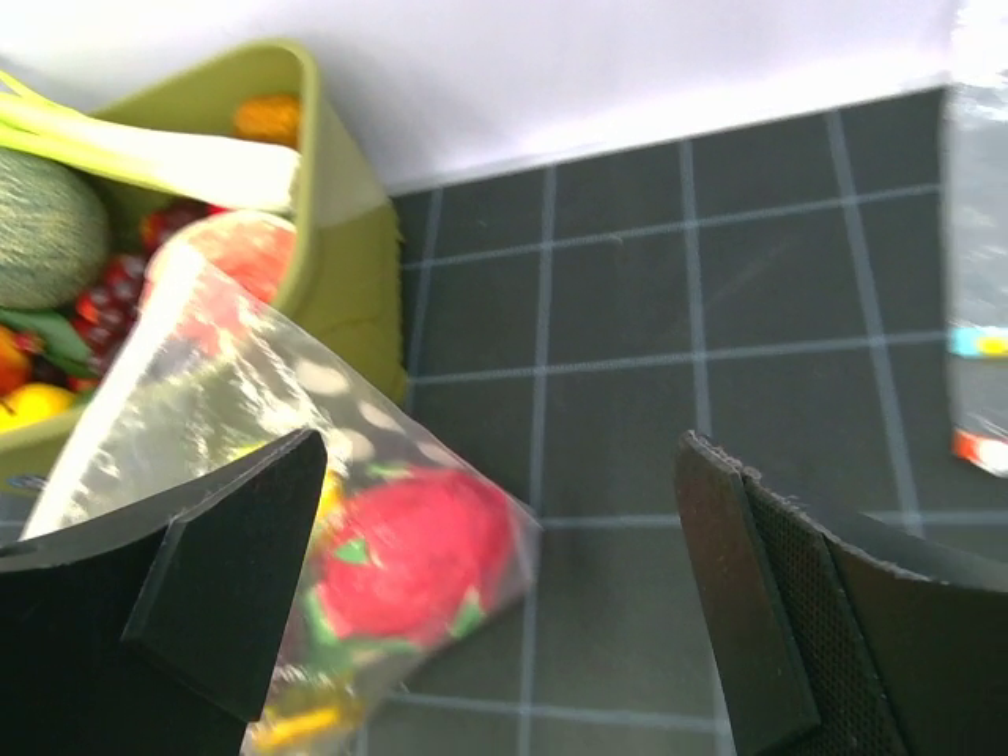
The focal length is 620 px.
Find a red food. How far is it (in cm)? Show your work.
Position in the image: (435, 531)
Edges: (318, 552), (509, 560)
Size in pixels = √((509 − 318)² + (560 − 552)²) = 191 px
True size ≈ 10.3 cm
Distance from the camera = focal length × true size / size in pixels = 620 × 10.3 / 191 = 33.4 cm
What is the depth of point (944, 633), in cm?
5.8
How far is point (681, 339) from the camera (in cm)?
41.5
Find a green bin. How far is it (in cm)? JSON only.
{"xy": [337, 292], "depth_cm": 36.8}
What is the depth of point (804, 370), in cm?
38.0
